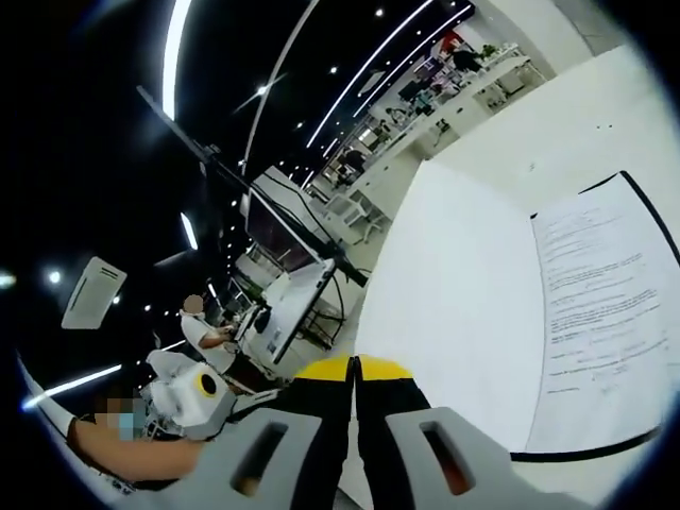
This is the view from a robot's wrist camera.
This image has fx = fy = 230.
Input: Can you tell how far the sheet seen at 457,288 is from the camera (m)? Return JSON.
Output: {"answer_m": 0.31}
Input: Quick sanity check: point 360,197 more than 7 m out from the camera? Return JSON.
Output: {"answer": false}
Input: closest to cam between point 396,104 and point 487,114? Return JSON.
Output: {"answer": "point 487,114"}
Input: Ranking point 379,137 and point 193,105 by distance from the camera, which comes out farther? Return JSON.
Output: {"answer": "point 379,137"}
